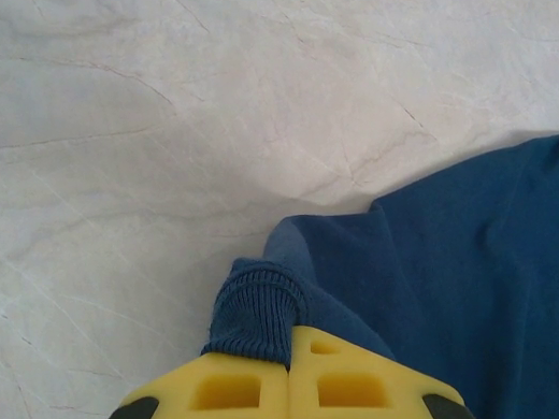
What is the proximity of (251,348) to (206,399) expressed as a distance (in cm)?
1.1

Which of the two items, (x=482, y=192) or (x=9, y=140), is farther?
(x=482, y=192)

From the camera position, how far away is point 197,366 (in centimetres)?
7.4

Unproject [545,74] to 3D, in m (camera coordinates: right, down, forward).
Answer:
(0.221, -0.112, 0.339)

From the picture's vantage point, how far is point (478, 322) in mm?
267

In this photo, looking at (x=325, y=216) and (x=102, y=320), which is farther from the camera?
(x=325, y=216)

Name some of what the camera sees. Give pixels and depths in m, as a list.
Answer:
- t-shirt [485, 256]: 0.278 m

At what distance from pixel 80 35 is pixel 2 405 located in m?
0.19

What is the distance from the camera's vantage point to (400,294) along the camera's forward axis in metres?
0.25

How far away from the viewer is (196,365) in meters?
0.07

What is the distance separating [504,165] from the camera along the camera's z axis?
29.9cm

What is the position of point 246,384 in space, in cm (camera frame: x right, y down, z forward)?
(-0.6, 2.9, 7.2)

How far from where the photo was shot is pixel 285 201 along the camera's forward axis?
9.95 inches

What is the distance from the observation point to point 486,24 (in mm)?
328

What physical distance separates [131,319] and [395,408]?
0.601 feet

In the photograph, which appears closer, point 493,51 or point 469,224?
point 469,224

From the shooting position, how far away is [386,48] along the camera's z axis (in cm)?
29.4

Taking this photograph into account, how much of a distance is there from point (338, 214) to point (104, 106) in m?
0.15
